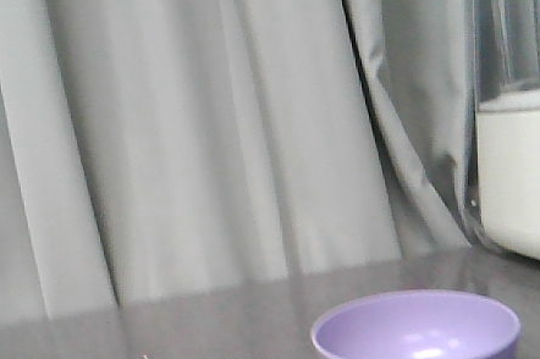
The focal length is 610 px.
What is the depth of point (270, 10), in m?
0.720
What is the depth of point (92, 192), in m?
0.783
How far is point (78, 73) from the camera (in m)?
0.746
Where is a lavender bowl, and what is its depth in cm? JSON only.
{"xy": [413, 357], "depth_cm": 47.4}
